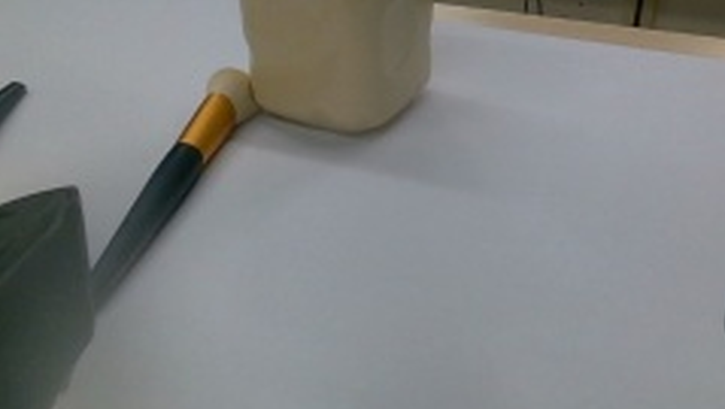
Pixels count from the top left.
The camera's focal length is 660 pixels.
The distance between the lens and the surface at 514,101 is fourteen inches.
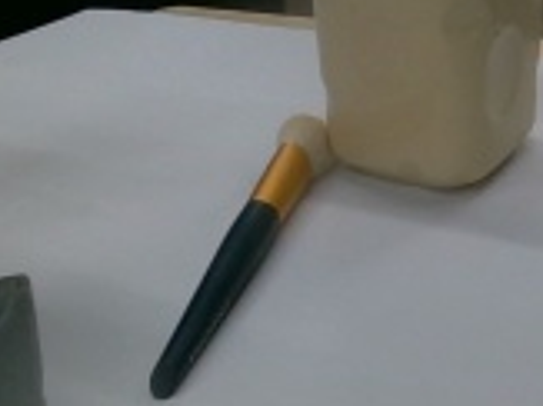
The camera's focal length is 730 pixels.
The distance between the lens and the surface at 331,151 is fourteen inches.
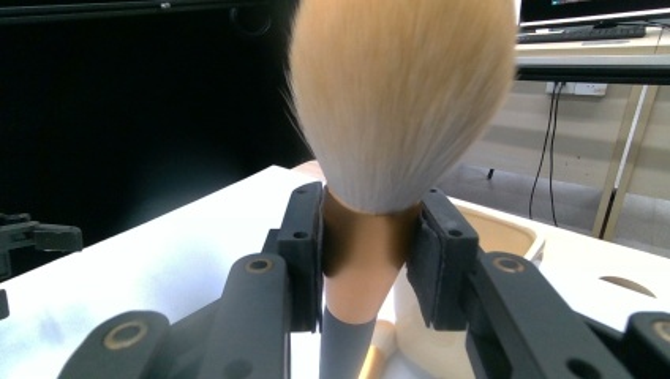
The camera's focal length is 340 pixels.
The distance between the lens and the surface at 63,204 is forty-two inches.
